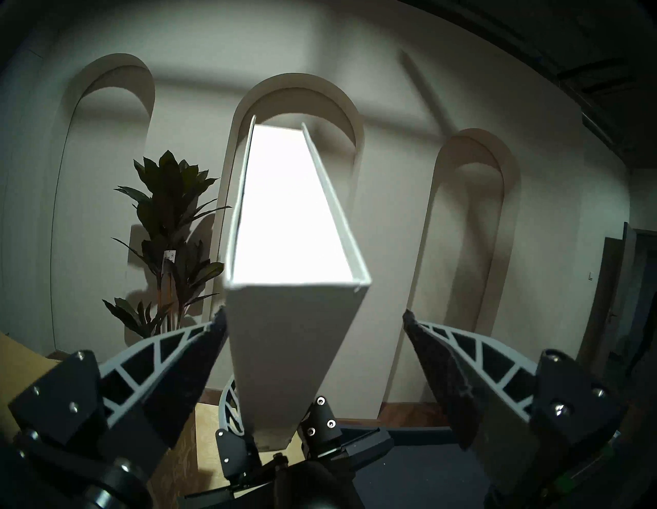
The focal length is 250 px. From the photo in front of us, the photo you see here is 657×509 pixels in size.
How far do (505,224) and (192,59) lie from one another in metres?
2.465

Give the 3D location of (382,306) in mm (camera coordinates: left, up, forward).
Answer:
(-394, -351, 1620)

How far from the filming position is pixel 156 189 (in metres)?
1.068

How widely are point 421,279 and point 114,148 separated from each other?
2338 mm

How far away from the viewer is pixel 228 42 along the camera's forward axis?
1.302 m

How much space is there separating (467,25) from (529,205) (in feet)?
4.854

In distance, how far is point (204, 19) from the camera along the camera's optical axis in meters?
1.254

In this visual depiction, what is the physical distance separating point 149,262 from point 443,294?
1.999 meters

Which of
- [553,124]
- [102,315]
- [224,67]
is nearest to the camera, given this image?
[224,67]

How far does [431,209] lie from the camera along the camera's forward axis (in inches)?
71.01

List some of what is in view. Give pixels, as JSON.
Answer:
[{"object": "white book", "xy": [295, 220]}]

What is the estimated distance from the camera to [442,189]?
1800 mm

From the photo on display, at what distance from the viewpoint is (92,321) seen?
4.994 ft

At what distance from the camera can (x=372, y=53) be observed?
1.433 metres

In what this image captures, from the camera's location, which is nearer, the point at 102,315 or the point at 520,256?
the point at 102,315

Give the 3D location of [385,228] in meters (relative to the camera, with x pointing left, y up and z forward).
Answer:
(-0.399, 0.155, 1.566)

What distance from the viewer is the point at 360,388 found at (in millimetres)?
1668
